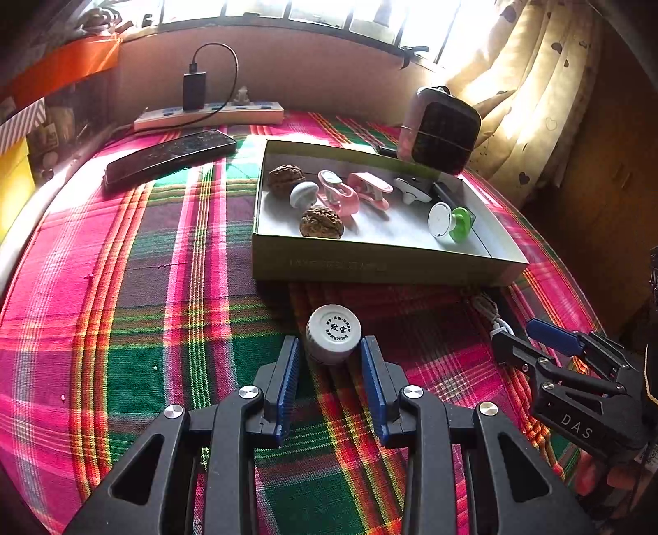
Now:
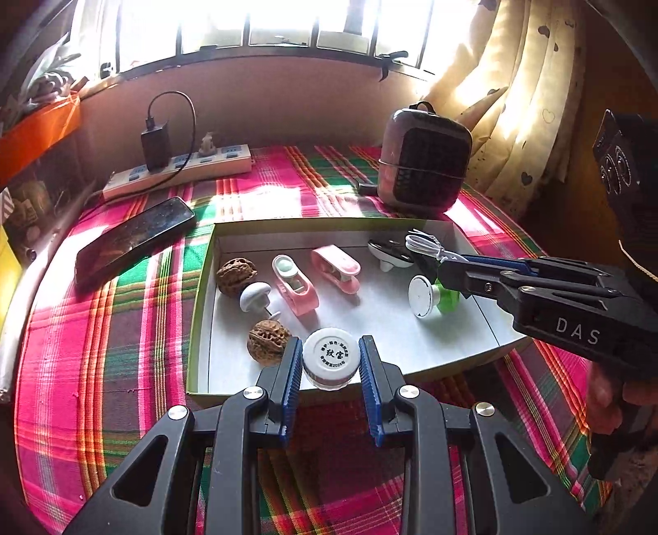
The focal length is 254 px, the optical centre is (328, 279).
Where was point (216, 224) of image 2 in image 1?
[269, 142]
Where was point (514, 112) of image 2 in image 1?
[519, 116]
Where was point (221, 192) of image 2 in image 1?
[256, 133]
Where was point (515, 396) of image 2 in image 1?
[521, 320]
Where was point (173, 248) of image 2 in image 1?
[214, 164]
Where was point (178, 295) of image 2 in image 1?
[222, 194]
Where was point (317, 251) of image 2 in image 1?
[355, 174]
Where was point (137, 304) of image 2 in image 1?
[177, 199]
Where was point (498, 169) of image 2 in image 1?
[498, 166]
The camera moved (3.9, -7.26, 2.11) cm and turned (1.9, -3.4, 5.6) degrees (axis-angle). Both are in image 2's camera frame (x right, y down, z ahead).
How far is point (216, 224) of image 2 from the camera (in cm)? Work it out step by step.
Match in image 1: (269, 142)
Lens distortion: too large to triangulate
Estimated depth ≈ 19.9 cm
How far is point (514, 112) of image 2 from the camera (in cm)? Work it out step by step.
Match in image 1: (519, 116)
Lens distortion: too large to triangulate
Estimated depth ≈ 47.7 cm
